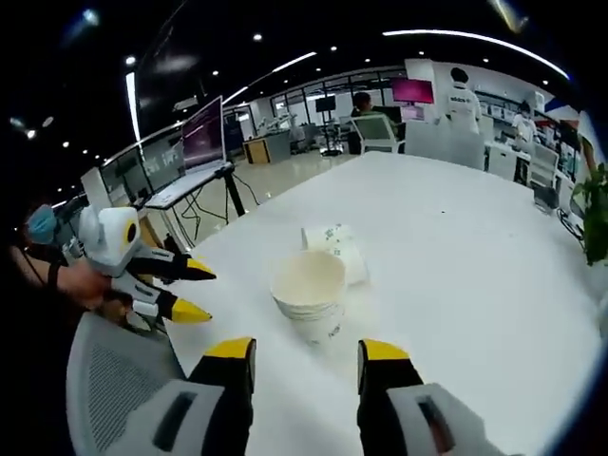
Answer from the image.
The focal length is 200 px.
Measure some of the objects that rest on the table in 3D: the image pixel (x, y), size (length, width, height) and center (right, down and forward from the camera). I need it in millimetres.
1. white paper cup: [309, 287]; [69, 65, 109]; [14, 92, 212] mm

